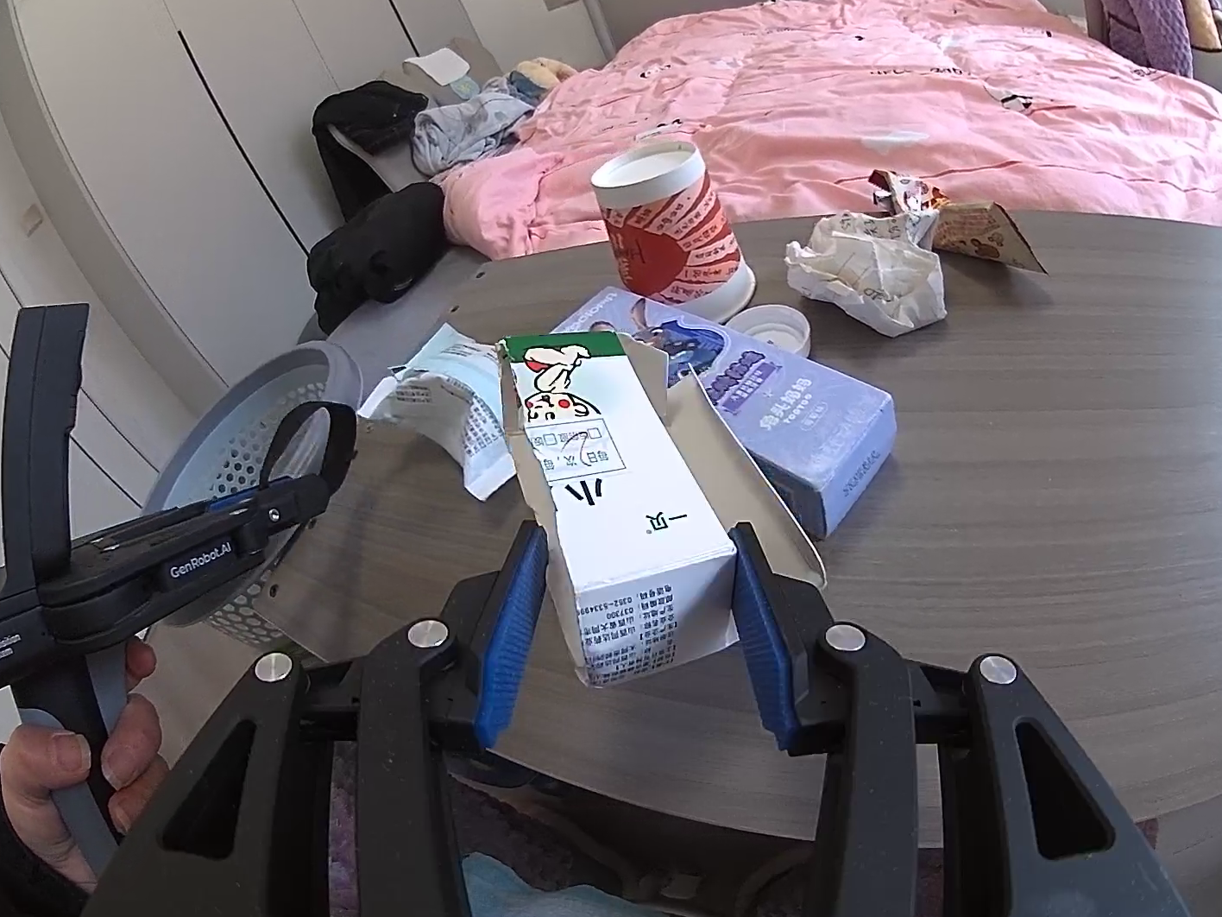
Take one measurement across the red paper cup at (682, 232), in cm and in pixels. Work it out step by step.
Actual size ≈ 5.5 cm
Endpoints: (617, 261), (724, 214)
Apparent size = sqrt((724 - 617)^2 + (261 - 214)^2) = 117 px
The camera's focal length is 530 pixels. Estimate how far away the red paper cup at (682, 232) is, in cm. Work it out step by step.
Distance = focal length * actual size / apparent size = 530 * 5.5 / 117 = 24.9 cm
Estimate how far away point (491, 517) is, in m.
0.218
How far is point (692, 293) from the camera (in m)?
0.244
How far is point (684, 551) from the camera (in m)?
0.104
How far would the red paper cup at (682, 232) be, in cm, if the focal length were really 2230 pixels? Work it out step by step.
Distance = focal length * actual size / apparent size = 2230 * 5.5 / 117 = 104.8 cm
